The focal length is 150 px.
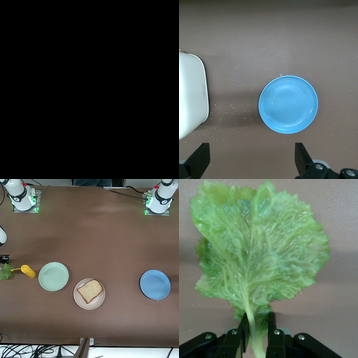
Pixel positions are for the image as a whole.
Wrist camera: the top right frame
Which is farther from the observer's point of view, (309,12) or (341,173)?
(309,12)

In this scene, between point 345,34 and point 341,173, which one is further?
point 345,34

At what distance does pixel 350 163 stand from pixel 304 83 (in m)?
0.368

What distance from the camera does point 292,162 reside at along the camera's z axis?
1.759 feet

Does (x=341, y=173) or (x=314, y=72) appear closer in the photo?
(x=341, y=173)

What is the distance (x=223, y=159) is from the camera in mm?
511

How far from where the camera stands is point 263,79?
0.491m

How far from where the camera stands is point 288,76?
1.560 feet

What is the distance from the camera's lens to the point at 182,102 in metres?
0.319

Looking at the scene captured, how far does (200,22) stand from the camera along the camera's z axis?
1.478 feet

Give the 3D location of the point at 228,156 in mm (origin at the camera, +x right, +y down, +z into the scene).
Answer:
(-144, 244, 512)

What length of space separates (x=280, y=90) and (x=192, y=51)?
31.6cm

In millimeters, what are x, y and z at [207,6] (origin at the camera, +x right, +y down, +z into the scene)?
(-192, -261, 447)

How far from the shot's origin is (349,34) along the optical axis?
498 millimetres

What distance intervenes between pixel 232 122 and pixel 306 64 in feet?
1.065

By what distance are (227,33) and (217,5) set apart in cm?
8.9

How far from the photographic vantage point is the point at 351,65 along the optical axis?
512mm
